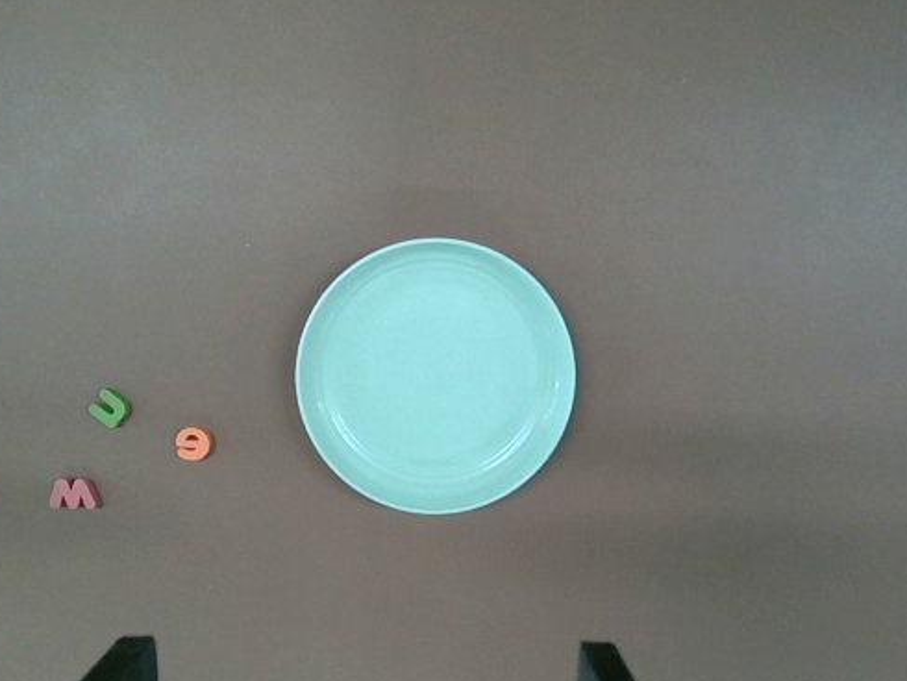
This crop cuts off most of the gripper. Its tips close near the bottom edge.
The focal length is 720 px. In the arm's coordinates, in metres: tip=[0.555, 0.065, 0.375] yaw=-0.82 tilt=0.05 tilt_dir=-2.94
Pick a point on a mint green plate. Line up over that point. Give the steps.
Mint green plate: at (435, 352)
Going straight down, the gripper lands at: (414, 398)
Offset right in the picture ≈ 0.016 m
Offset up in the picture ≈ 0.033 m
Picture right, in the arm's axes = (cos(yaw), sin(yaw)) = (cos(-0.82), sin(-0.82)) = (0.682, -0.731)
Picture up, in the arm's axes = (-sin(yaw), cos(yaw)) = (0.731, 0.682)
Move = offset right × picture right + offset up × picture up = 0.016 × (0.682, -0.731) + 0.033 × (0.731, 0.682) = (0.035, 0.011) m
New position = tip + move = (0.555, 0.065) + (0.035, 0.011) = (0.590, 0.076) m
Distance to move = √(0.035² + 0.011²) = 0.037 m
Lined up to begin with (within 0.02 m)? 0.037 ≥ 0.02, so no
